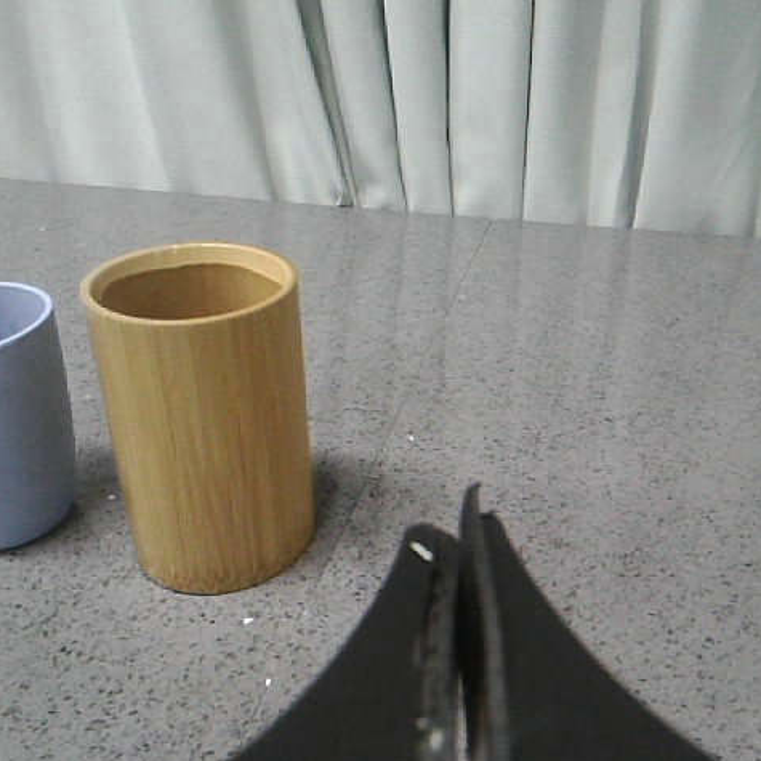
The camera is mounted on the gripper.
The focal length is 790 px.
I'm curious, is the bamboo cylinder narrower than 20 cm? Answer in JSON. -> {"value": true}
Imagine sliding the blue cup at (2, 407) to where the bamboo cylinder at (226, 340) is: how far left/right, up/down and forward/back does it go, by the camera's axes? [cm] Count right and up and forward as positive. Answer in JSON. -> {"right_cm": 10.2, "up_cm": 2.6, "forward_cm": -3.8}
